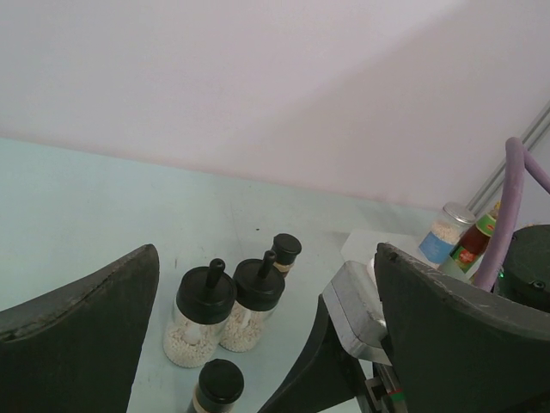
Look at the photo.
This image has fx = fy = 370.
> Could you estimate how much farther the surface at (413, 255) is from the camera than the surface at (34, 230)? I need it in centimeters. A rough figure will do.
21 centimetres
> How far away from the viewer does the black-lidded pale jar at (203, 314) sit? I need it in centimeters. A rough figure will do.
37 centimetres
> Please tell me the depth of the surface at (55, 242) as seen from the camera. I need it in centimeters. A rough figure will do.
50 centimetres
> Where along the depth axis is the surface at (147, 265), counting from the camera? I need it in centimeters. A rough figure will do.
13 centimetres
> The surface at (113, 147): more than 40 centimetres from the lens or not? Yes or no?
yes
